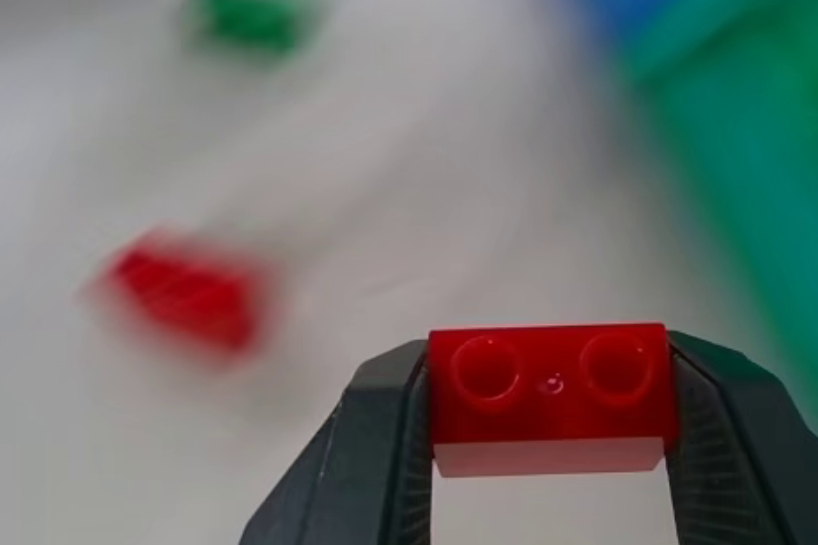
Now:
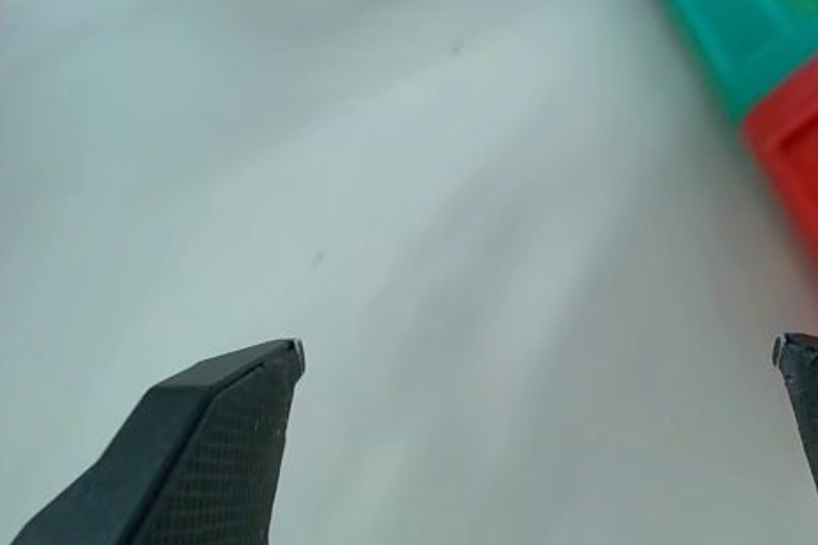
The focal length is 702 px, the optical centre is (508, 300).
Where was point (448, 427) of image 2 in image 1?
out of view
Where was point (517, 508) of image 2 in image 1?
out of view
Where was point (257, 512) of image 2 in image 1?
on the gripper
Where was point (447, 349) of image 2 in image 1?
out of view
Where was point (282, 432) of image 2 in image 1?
on the gripper
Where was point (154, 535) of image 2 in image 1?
on the gripper
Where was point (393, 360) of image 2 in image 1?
out of view
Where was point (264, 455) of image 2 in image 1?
on the gripper
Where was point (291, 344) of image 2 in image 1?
on the gripper
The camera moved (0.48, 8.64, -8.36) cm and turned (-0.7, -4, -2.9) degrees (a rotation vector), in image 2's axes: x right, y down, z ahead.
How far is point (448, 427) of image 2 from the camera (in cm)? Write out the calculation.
In image 1: out of view, so can't triangulate
Depth ~ 18.1 cm
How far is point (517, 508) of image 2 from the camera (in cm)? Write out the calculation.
In image 1: out of view, so can't triangulate
Depth ~ 16.8 cm
